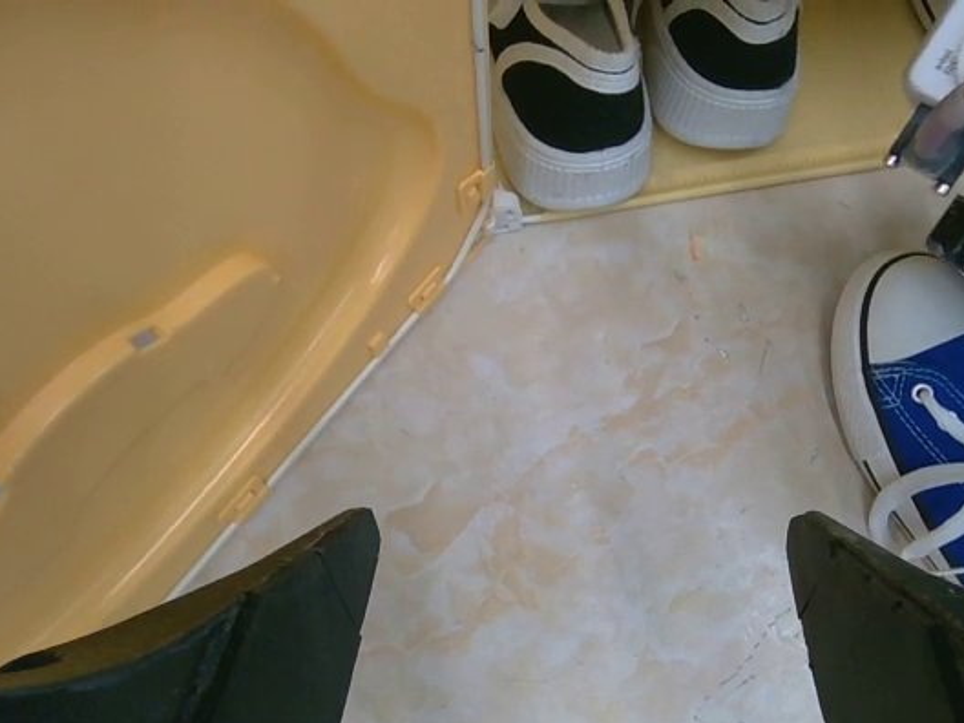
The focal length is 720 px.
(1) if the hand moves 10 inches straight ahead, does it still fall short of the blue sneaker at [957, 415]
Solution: No.
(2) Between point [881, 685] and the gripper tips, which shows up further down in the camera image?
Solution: Point [881, 685].
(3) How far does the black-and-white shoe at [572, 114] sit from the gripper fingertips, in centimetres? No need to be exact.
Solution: Approximately 24 centimetres.
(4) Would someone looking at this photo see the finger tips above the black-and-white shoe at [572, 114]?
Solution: No.
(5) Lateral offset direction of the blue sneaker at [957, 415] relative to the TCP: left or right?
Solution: Right.
